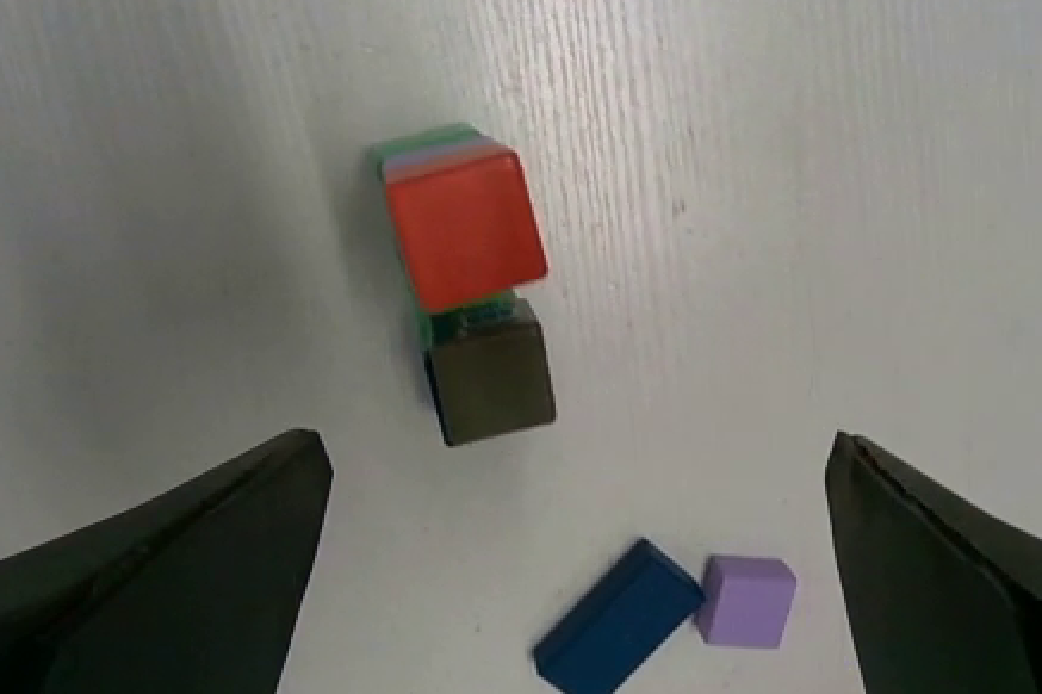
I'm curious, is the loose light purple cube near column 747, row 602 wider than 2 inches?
No.
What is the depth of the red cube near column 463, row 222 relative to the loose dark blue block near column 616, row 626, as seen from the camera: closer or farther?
Closer.
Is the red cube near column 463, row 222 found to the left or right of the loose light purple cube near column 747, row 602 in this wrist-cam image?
Left.
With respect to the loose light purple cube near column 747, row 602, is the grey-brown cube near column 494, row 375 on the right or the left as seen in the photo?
Left.
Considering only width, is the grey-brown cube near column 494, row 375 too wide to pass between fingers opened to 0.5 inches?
Yes.
